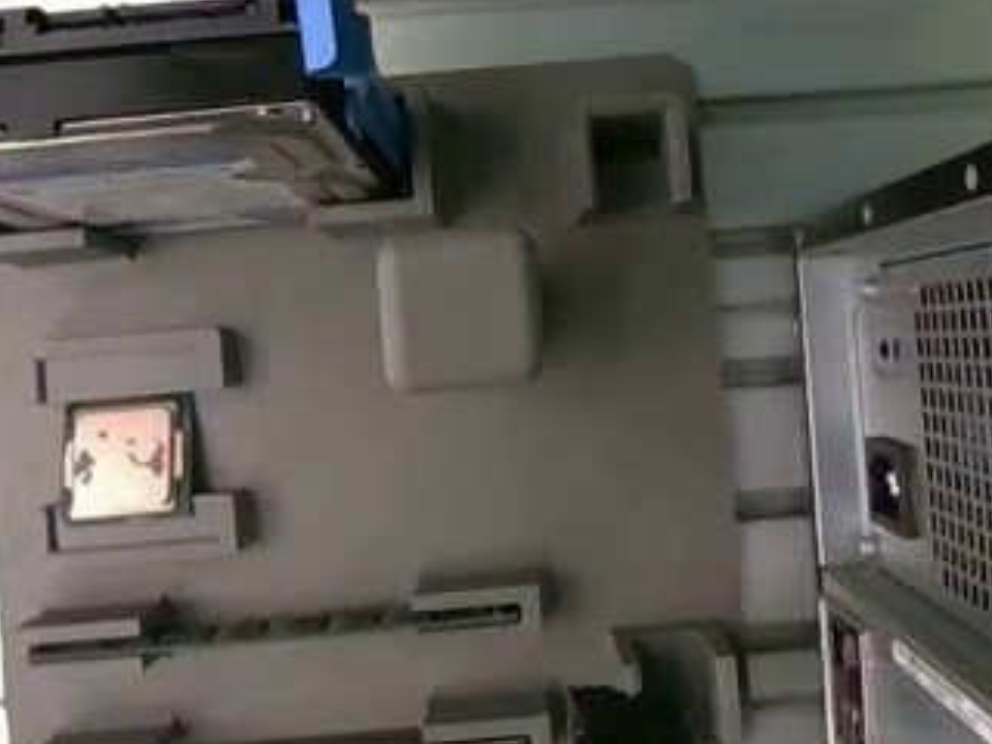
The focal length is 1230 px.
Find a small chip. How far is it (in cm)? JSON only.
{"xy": [125, 447], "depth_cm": 35.2}
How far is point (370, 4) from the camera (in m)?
0.375
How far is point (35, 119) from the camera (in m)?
0.216
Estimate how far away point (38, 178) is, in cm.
25.6
